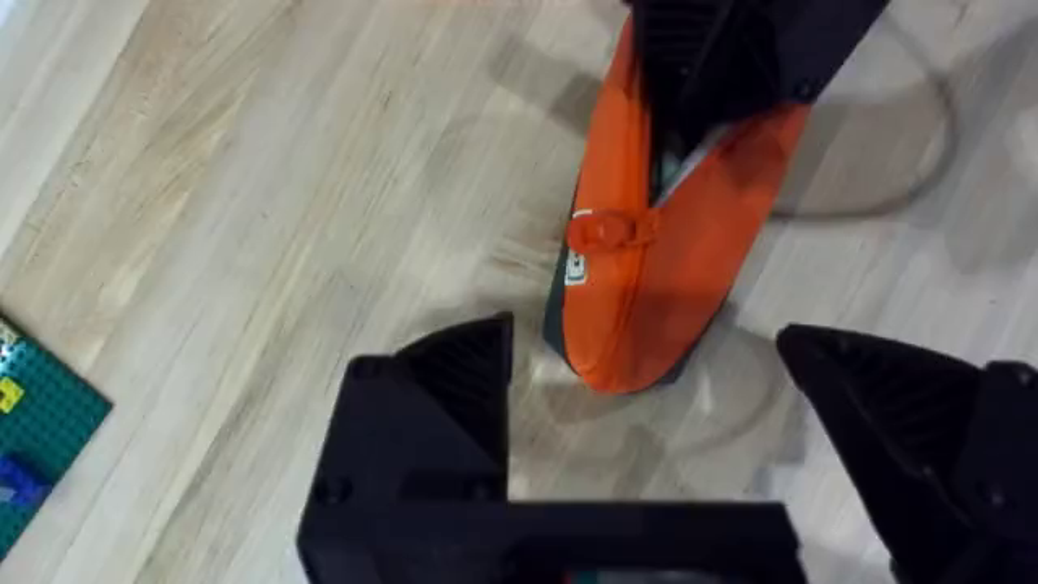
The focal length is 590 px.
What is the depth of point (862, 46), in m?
0.331
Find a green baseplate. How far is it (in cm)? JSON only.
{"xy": [49, 427], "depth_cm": 35.7}
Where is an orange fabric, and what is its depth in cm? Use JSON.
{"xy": [665, 252], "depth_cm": 25.3}
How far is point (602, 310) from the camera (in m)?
0.260
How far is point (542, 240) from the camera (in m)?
0.339
